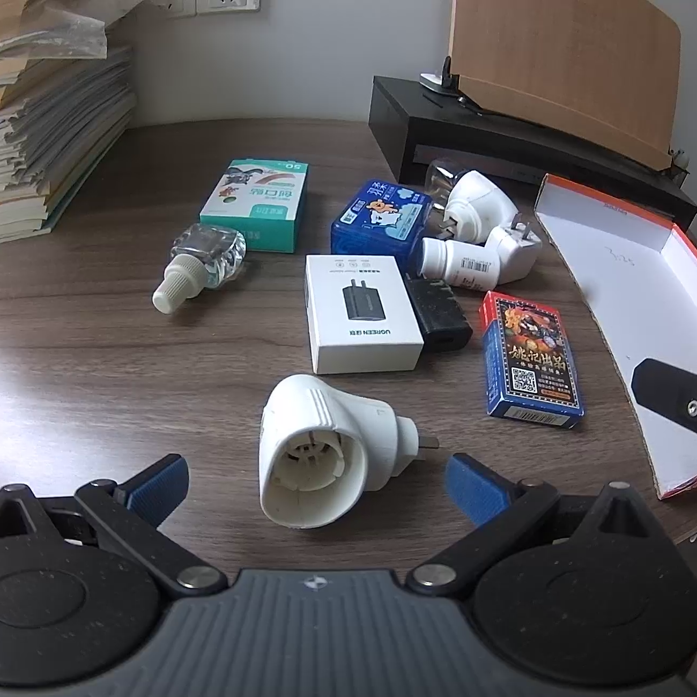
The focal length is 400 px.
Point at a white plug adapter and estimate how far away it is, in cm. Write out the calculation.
Position in the image: (330, 446)
Edge pixels: (305, 528), (354, 395)
Span in pixels = sqrt((354 - 305)^2 + (528 - 395)^2) = 142 px
Physical span ≈ 5.6 cm
Depth = focal length * physical span / span in pixels = 400 * 5.6 / 142 = 15.8 cm
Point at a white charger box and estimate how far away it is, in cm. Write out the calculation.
Position in the image: (363, 327)
Edge pixels: (307, 315), (412, 310)
Span in pixels = sqrt((412 - 307)^2 + (315 - 310)^2) = 105 px
Physical span ≈ 6.0 cm
Depth = focal length * physical span / span in pixels = 400 * 6.0 / 105 = 22.9 cm
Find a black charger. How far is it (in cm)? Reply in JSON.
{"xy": [443, 325], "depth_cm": 22.5}
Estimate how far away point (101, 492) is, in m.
0.087
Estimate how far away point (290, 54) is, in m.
0.418
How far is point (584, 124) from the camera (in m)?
0.345
